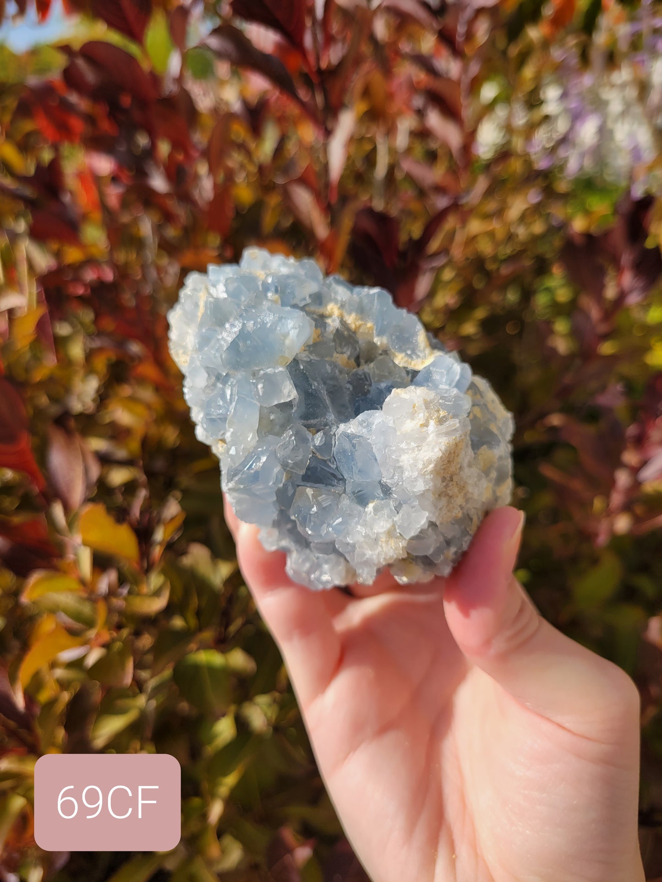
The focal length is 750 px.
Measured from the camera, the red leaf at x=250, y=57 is 33 centimeters away.
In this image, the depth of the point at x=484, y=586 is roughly 27 centimeters.
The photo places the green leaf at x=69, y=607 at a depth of 34 centimeters.
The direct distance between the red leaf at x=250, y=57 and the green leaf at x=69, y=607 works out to 26 centimeters.
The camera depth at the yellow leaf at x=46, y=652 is 32 centimeters.
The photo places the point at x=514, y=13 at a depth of 43 centimeters.
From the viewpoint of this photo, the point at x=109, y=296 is 41 centimeters away.
